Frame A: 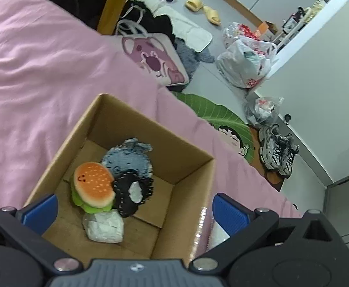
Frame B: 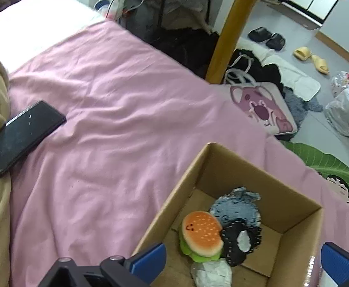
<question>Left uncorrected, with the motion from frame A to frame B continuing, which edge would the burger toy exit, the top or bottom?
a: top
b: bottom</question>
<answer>b</answer>
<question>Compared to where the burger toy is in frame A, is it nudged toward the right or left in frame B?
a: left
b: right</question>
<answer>b</answer>
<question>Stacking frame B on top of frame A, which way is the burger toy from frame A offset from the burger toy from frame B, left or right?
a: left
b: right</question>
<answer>a</answer>
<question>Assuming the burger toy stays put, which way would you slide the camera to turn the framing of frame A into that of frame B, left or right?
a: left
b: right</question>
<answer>a</answer>
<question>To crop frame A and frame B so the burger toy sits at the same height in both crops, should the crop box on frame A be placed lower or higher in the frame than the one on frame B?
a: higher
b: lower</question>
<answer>a</answer>
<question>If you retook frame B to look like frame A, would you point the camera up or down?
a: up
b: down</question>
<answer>b</answer>
